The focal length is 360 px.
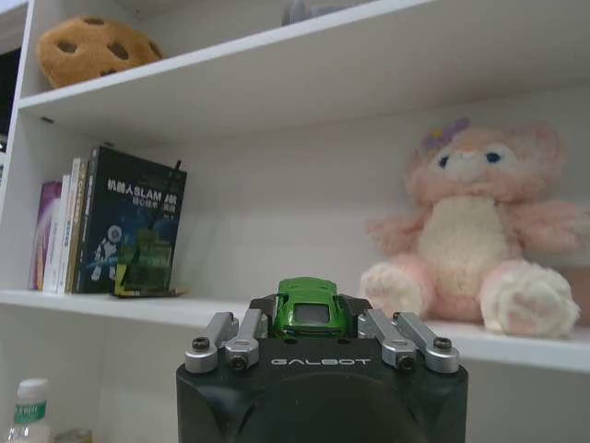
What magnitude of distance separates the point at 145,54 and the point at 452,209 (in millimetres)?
669

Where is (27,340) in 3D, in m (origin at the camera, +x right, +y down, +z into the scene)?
(-0.489, 0.215, 0.663)

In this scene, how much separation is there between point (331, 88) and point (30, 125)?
57.1cm

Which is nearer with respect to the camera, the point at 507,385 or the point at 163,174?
the point at 507,385

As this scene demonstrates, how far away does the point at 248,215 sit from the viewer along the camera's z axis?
2.291 ft

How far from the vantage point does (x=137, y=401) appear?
74.4 centimetres

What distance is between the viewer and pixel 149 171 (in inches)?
27.88

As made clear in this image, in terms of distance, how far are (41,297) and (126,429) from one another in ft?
1.233

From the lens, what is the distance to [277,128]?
27.11 inches

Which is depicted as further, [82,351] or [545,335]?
[82,351]

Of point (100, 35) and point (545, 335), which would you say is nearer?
point (545, 335)

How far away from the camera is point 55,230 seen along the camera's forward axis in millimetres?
650

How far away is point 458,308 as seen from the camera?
0.394 metres

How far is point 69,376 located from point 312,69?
75.2 cm

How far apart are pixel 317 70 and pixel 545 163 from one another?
310 mm

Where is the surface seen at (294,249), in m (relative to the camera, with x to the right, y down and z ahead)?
(0.007, 0.046, 0.647)

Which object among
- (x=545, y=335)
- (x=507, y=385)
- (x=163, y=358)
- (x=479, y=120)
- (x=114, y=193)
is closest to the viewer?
(x=545, y=335)

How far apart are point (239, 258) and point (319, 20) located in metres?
0.432

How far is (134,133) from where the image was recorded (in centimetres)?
75.0

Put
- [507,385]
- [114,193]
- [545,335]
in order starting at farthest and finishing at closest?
[114,193] > [507,385] > [545,335]

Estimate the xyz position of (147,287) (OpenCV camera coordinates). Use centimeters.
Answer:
(-24.3, 10.8, 61.1)

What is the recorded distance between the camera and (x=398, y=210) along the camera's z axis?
1.895ft

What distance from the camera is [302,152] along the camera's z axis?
0.666m
